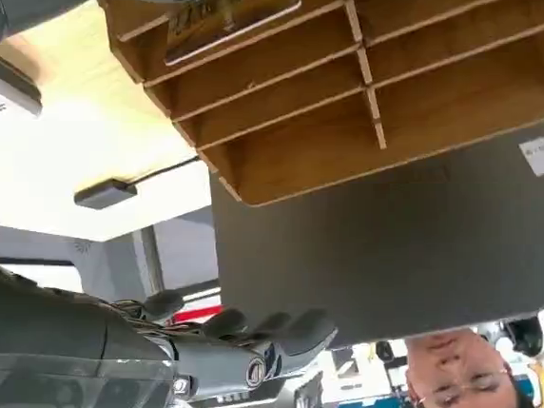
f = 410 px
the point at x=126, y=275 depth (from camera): 160.3 cm
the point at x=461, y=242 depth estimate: 31.9 cm
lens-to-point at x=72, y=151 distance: 42.5 cm
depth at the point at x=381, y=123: 26.8 cm
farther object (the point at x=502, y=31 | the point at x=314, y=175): The point at x=314, y=175
